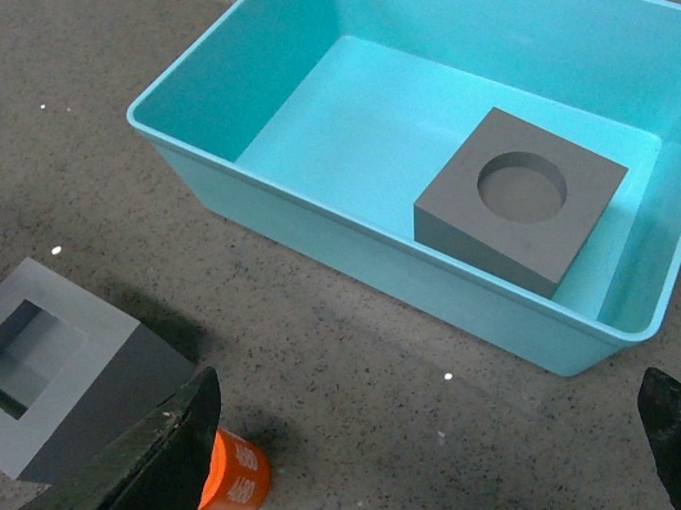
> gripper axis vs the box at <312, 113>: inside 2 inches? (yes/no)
no
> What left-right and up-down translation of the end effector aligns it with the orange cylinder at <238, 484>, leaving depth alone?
left: 3.0 inches, down: 5.8 inches
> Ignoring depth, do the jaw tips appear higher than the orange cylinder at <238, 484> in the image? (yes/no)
yes
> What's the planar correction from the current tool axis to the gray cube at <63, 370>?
left: 6.4 inches, down: 3.9 inches
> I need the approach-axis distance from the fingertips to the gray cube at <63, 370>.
4.4 inches
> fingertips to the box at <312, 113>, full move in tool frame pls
left: 2.5 inches, down: 1.4 inches, forward: 14.4 inches
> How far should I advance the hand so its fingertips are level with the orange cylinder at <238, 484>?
3.4 inches
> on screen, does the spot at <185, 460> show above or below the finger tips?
below
